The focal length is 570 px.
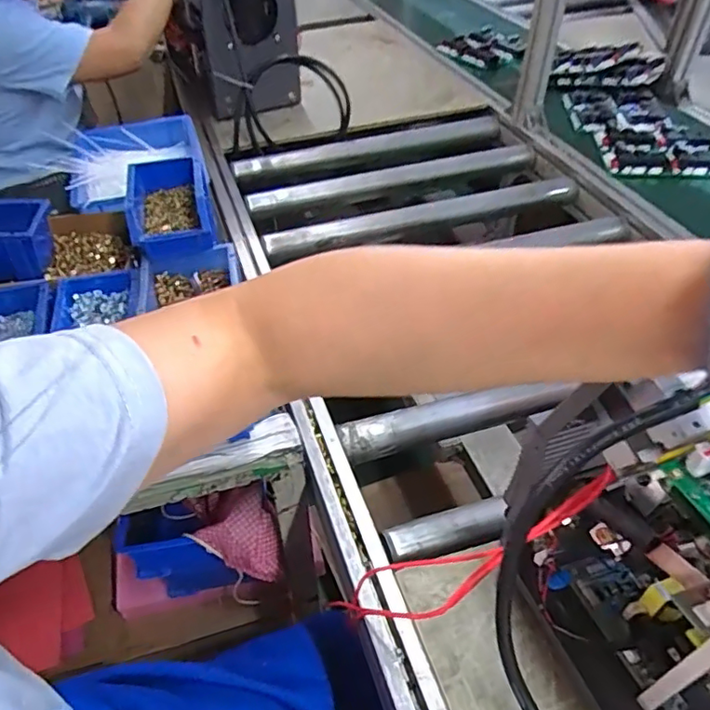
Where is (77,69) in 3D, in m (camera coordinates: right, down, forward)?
(-0.513, -0.519, 1.086)

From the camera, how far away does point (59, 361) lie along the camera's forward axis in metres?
0.217

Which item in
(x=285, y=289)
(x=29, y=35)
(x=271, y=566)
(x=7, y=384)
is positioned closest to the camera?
(x=7, y=384)

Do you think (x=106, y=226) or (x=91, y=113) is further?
(x=91, y=113)

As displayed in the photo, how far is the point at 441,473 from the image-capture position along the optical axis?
1.328m

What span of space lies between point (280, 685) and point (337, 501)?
195mm

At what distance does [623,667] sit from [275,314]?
16.41 inches

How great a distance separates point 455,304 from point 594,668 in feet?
1.263

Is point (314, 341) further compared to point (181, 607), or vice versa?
point (181, 607)

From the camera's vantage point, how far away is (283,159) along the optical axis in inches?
47.86

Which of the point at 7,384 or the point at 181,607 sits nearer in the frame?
the point at 7,384

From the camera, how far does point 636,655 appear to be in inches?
17.88

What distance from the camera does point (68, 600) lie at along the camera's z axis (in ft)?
2.609

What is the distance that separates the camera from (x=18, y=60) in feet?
3.500

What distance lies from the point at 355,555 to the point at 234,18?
114.7 centimetres

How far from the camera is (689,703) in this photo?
1.392 feet

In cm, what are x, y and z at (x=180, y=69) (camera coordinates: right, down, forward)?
(-44.9, -71.9, 152.2)

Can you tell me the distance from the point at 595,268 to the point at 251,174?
1089 millimetres

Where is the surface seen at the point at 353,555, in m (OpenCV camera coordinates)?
(-0.002, 0.197, 0.541)

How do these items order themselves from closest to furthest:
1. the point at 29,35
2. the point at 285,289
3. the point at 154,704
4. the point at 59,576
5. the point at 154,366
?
the point at 154,366, the point at 285,289, the point at 154,704, the point at 59,576, the point at 29,35

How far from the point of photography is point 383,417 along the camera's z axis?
2.250ft

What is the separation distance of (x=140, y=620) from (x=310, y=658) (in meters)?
0.380

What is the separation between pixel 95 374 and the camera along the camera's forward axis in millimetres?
219
